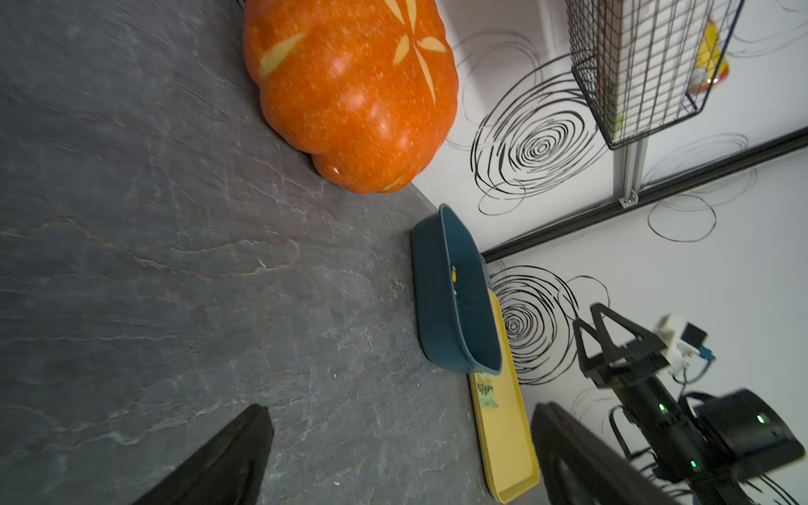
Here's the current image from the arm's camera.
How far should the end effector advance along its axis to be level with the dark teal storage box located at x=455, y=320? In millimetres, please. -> Around 217 mm forward.
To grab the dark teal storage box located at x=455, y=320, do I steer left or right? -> The dark teal storage box located at x=455, y=320? right.
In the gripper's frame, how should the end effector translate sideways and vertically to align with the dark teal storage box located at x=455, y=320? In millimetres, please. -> You'd move 68 mm right and 138 mm down.
